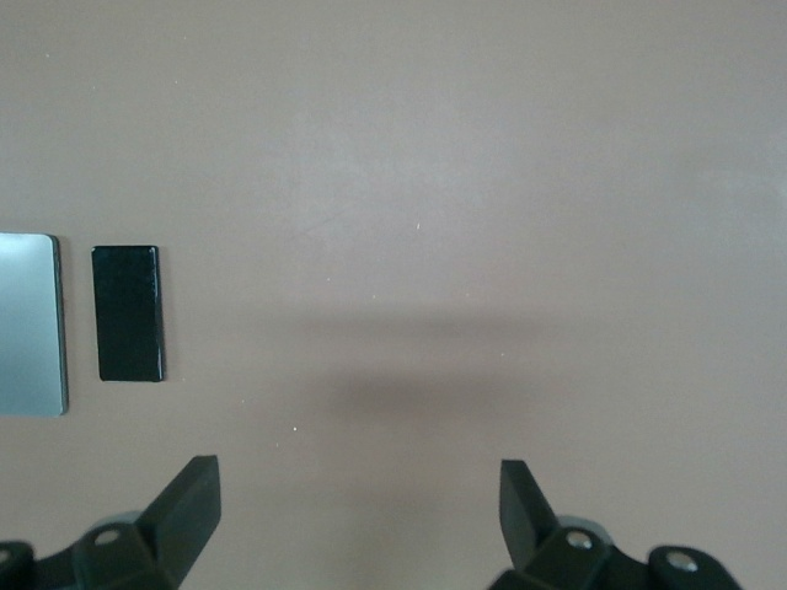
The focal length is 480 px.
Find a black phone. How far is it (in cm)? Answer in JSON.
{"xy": [127, 282], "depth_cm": 53.6}
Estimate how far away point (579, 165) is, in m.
0.527
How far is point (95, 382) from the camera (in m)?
0.557
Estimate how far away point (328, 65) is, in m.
0.515
